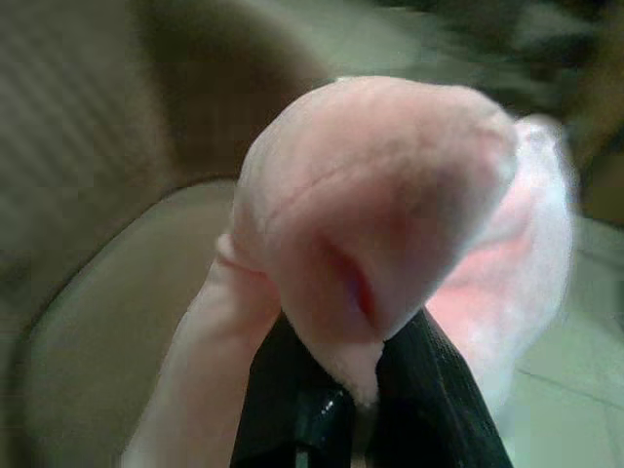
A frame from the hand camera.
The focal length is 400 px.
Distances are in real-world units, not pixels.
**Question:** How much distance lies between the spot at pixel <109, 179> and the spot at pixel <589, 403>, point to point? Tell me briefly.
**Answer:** Looks like 1.109 meters.

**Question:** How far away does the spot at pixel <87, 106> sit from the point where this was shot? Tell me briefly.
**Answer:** 0.510 meters, roughly.

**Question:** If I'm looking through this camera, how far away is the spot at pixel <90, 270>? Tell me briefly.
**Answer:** Roughly 0.570 meters from the viewpoint.

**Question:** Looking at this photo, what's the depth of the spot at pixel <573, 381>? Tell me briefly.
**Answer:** About 0.963 meters.

